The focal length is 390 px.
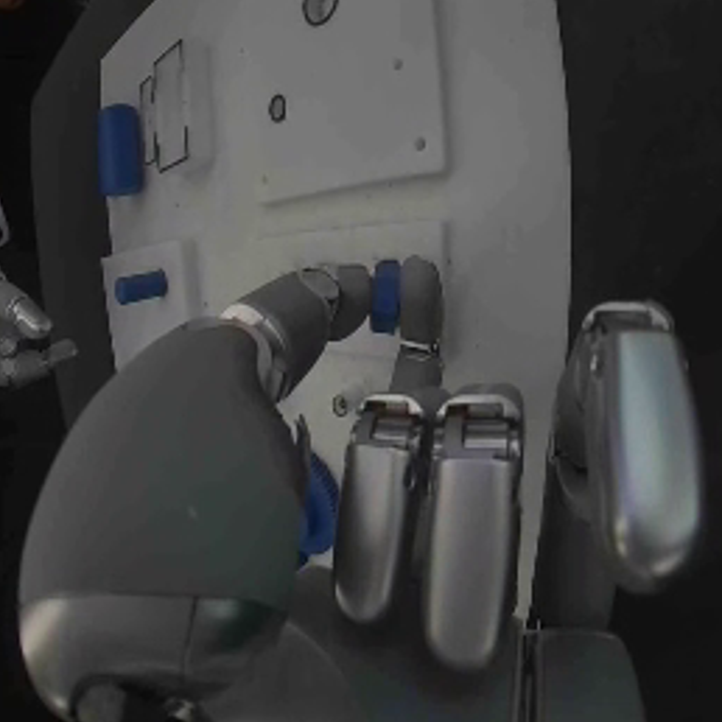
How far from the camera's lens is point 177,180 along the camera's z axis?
0.232 meters

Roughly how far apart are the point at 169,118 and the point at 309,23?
109 millimetres

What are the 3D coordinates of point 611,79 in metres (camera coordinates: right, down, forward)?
(0.093, -0.080, 0.107)

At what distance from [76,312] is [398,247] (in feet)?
1.449

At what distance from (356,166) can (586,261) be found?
99mm

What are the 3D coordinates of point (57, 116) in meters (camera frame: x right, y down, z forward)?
(-0.401, -0.266, 0.359)

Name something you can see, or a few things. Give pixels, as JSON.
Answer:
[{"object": "small blue peg", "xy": [384, 298]}]

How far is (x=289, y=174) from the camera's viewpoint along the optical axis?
0.175m

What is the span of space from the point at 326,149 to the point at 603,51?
0.121 metres

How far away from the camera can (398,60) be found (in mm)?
137

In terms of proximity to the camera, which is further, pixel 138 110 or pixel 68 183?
pixel 68 183

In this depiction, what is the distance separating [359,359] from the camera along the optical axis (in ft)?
0.606

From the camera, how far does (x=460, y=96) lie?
0.442ft

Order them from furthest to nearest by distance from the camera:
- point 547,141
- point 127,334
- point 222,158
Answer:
point 127,334 → point 222,158 → point 547,141

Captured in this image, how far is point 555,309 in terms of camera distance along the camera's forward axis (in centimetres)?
13.5

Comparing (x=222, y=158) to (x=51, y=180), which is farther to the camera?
(x=51, y=180)

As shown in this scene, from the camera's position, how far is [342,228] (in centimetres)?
16.6

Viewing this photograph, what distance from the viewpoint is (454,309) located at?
0.155 m
